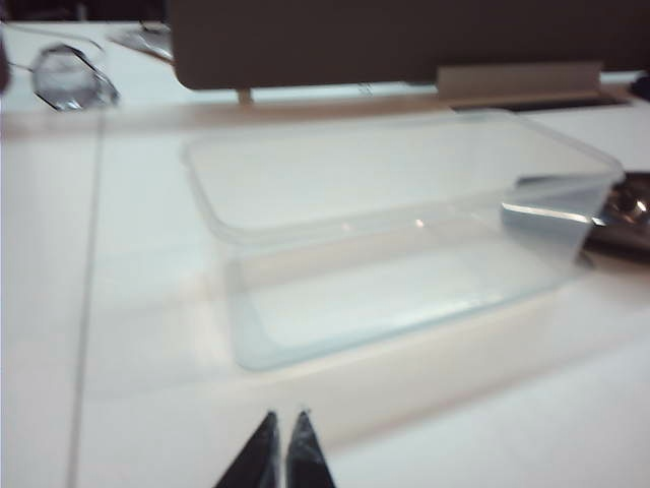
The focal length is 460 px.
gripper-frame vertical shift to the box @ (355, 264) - down by 0.119 m
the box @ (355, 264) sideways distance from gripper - right by 0.025 m
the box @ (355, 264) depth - 0.379 m
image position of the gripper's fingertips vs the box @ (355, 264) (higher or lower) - lower
